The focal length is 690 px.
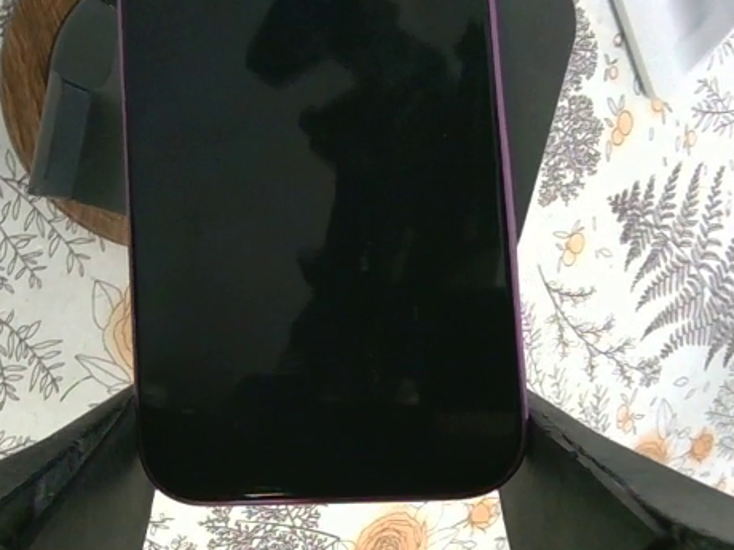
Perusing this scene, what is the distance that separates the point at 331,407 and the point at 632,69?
27.1 centimetres

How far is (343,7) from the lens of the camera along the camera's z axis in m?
0.112

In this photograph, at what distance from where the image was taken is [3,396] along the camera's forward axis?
0.661ft

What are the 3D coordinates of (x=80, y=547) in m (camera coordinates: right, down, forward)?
(-0.042, 0.040, 0.096)

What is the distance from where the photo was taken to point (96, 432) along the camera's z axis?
0.357 feet

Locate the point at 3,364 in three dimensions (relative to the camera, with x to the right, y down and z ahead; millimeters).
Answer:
(-109, 27, 200)

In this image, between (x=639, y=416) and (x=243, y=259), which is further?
(x=639, y=416)

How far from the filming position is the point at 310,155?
112 mm

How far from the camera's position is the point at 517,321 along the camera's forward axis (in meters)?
0.115

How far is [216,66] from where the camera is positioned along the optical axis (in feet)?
0.366

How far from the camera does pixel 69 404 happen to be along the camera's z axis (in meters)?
0.212

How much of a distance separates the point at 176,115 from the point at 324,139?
2.4cm

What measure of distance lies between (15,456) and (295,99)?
0.229 ft

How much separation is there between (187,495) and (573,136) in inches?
9.88

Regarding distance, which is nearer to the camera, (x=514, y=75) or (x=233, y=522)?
(x=514, y=75)

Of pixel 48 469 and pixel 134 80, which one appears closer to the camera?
pixel 48 469

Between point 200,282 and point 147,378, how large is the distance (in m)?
0.019

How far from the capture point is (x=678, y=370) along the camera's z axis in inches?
15.37

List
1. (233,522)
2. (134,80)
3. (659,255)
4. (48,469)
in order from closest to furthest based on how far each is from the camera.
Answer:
(48,469), (134,80), (233,522), (659,255)

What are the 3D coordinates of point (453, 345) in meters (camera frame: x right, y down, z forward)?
(0.014, 0.012, 0.115)

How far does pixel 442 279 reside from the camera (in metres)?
0.114

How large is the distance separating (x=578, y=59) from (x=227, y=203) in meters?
0.238

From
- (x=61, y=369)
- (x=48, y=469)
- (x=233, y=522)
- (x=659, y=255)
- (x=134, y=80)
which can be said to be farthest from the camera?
(x=659, y=255)
